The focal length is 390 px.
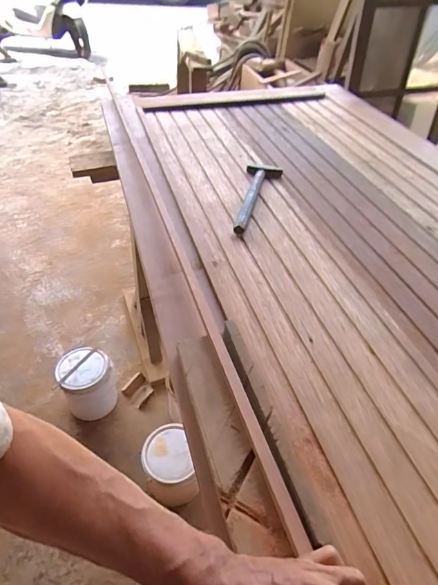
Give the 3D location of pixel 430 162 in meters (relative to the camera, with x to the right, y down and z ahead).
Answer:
(0.570, -0.349, 1.056)

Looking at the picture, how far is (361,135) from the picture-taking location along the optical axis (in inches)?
46.07

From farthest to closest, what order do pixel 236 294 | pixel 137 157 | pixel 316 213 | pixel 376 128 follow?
pixel 376 128 → pixel 137 157 → pixel 316 213 → pixel 236 294

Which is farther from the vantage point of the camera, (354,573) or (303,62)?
(303,62)

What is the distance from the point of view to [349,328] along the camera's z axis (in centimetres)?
63.5

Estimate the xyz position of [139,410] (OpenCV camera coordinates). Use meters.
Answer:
(-0.296, 0.437, 1.453)

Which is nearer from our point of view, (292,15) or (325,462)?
(325,462)

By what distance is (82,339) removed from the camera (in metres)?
1.686

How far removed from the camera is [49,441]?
325mm

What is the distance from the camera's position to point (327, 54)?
1.986 meters

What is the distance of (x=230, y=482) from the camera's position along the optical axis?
43.1 centimetres

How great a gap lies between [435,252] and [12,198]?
243.8 cm

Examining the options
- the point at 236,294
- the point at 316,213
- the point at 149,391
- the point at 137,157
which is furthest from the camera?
the point at 149,391

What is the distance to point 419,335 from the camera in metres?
0.625

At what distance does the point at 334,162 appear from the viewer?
106.3 cm

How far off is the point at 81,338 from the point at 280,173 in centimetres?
114.1

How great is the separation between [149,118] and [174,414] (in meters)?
1.001

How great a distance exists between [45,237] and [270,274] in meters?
1.825

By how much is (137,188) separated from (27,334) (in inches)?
43.80

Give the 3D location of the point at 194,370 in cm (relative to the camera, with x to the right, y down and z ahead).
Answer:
(-3.3, 10.6, 53.3)

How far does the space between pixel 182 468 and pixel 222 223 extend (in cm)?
73.3

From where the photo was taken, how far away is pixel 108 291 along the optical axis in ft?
6.247

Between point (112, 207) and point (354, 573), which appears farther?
point (112, 207)
